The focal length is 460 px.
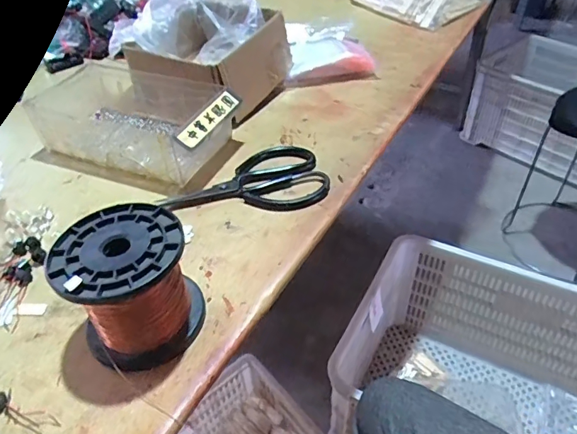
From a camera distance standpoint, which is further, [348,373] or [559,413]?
[559,413]

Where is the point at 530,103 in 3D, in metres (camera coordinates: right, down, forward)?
(0.888, -0.418, 1.680)

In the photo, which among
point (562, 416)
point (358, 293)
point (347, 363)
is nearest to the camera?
point (347, 363)

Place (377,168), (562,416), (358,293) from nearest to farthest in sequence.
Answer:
(562,416), (358,293), (377,168)

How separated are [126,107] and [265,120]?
204 mm

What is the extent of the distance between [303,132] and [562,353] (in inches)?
33.44

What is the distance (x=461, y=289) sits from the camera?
1.064m

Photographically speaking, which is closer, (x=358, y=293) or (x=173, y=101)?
(x=173, y=101)

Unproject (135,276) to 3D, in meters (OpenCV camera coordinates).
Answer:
(-0.104, 0.040, 0.310)

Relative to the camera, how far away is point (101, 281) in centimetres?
30.8

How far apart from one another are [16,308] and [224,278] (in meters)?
0.184

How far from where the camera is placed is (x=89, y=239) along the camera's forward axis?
1.112ft

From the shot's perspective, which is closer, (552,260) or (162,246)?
(162,246)

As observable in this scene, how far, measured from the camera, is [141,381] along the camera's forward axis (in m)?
0.344

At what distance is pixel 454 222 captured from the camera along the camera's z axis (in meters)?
1.606

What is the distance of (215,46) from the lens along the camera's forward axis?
70.1 centimetres

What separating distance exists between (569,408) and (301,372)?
24.38 inches

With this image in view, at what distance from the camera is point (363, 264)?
144.6 centimetres

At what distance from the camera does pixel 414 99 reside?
65.2 cm

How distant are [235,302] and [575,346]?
93.4 centimetres

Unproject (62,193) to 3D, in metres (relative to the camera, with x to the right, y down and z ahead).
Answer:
(-0.262, -0.027, 0.529)

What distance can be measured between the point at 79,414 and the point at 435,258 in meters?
0.864

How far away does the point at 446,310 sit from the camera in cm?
113.8
